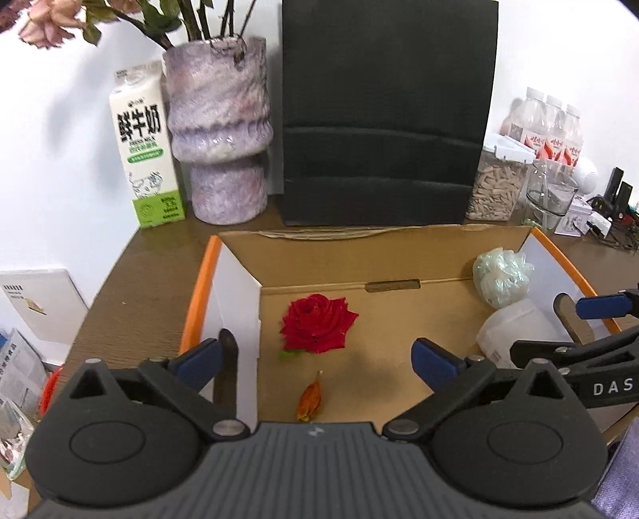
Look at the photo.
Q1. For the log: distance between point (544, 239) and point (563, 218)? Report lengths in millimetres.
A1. 231 millimetres

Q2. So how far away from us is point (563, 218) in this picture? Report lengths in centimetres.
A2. 37.8 centimetres

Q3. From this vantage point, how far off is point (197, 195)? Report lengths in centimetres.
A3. 37.1 centimetres

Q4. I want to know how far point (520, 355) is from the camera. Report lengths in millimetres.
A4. 152 millimetres

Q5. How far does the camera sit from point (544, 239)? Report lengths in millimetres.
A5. 248 millimetres

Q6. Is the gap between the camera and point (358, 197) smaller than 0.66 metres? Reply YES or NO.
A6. YES

